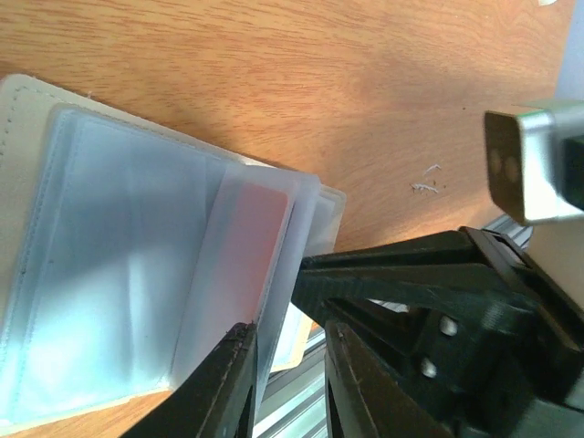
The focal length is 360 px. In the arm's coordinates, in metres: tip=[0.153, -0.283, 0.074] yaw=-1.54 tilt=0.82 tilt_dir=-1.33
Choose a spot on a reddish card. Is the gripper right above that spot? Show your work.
Reddish card: at (245, 247)
Where the gripper would land: (171, 268)
Gap right in the image ≈ 0.014 m
Gap up in the image ≈ 0.013 m
Image right, in the arm's axes = (cos(yaw), sin(yaw)) = (cos(-1.54), sin(-1.54)) = (0.031, -1.000)
Image up, in the arm's axes = (-sin(yaw), cos(yaw)) = (1.000, 0.031)
Move = gap right * image right + gap up * image up = 0.014 * (0.031, -1.000) + 0.013 * (1.000, 0.031) = (0.013, -0.014) m
Target = tip + move = (0.153, -0.283) + (0.013, -0.014) = (0.166, -0.297) m
Length of the move = sqrt(0.013^2 + (-0.014)^2) = 0.019 m
Lined up (within 0.02 m)? 0.019 < 0.02, so yes
